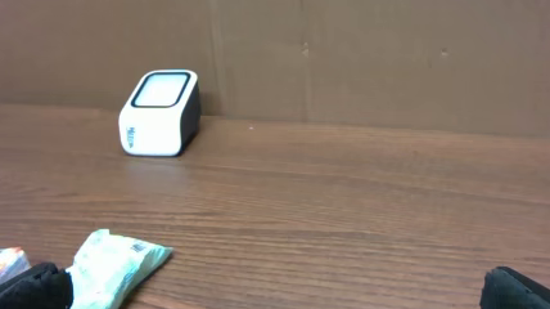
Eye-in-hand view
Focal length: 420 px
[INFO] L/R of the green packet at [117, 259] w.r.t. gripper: left
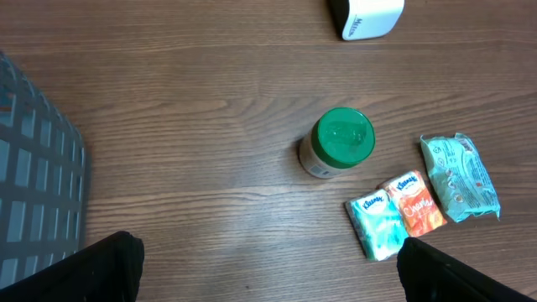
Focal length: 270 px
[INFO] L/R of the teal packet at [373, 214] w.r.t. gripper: right
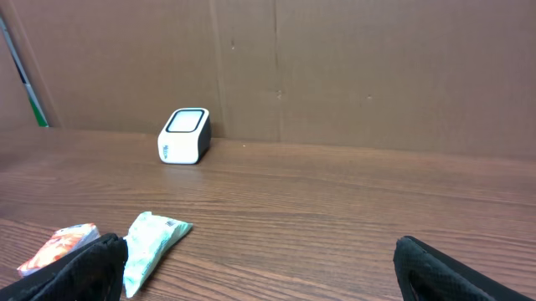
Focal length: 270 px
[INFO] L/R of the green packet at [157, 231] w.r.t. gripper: left
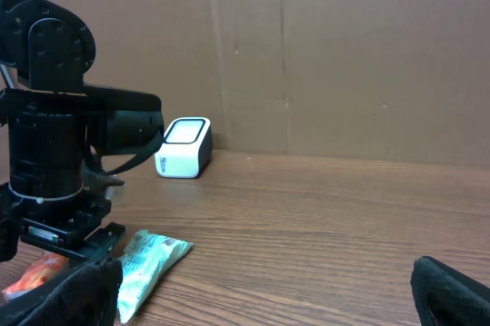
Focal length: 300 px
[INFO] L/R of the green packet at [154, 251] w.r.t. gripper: left
